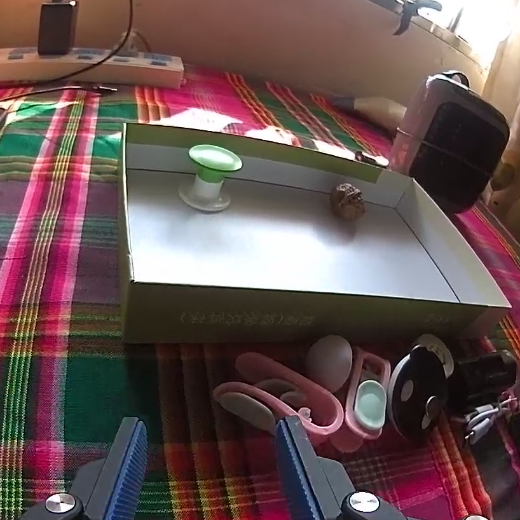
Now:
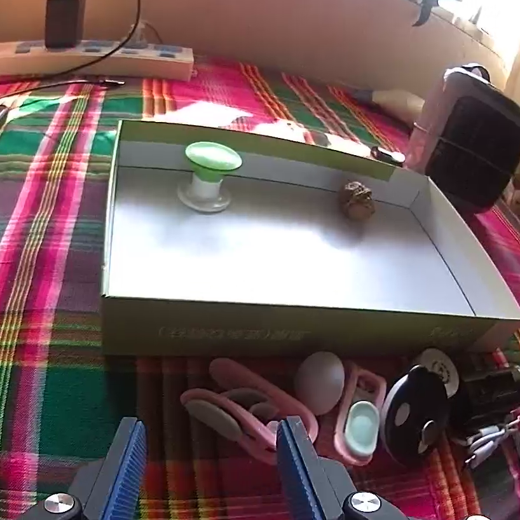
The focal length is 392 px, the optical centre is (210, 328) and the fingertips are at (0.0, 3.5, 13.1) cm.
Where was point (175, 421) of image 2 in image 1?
[198, 405]
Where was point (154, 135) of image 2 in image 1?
[156, 138]
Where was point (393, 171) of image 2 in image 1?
[380, 173]
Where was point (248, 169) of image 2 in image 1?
[246, 171]
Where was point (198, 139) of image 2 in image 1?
[199, 142]
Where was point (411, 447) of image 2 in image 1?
[416, 423]
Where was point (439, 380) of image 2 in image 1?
[438, 360]
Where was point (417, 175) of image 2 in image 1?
[402, 176]
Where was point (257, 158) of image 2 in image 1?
[254, 161]
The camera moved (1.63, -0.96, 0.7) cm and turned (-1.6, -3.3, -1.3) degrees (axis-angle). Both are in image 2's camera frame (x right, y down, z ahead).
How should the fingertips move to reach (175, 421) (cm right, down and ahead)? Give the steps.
In image 1: (198, 405)
Lens distortion: small
With the camera's turn undone = (198, 405) rotated by (1.6, 3.3, 1.3) degrees = (219, 394)
Disparity in x = 219 - 175 = 44 px
Pixels from centre = 219 - 210 = 9 px
Depth = (focal length * move right - pixels from centre * move ahead) / disparity = (392 * 1.63 - 9 * 0.7) / 44 = (638.96 - 6.3) / 44 = 632.66 / 44 = 14.4 cm
Right of the camera = (x - centre x) * depth / focal length = (175 - 210) * 14.4 / 392 = -1.3 cm
Down from the camera = (y - centre y) * depth / focal length = (421 - 328) * 14.4 / 392 = 3.4 cm
Offset = (right, down, depth) - fingertips = (-1.3, 3.4, 14.4) - (0.0, 3.5, 13.1) = (-1.3, -0.1, 1.3) cm
Between the fingers? maybe
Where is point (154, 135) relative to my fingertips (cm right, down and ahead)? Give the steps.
In image 1: (156, 138)
Lens distortion: significant, but it mostly cancels in the depth
With the camera's turn undone = (156, 138) rotated by (1.6, 3.3, 1.3) degrees = (183, 125)
Disparity in x = 183 - 154 = 29 px
Pixels from centre = 183 - 210 = -27 px
Depth = (focal length * move right - pixels from centre * move ahead) / disparity = (392 * 1.63 - (-27) * 0.7) / 29 = (638.96 - (-18.9)) / 29 = 657.86 / 29 = 22.7 cm
Right of the camera ≈ -3.6 cm
Down from the camera ≈ -12.3 cm
Offset = (right, down, depth) - fingertips = (-3.6, -12.3, 22.7) - (0.0, 3.5, 13.1) = (-3.6, -15.8, 9.6) cm
Between the fingers? no
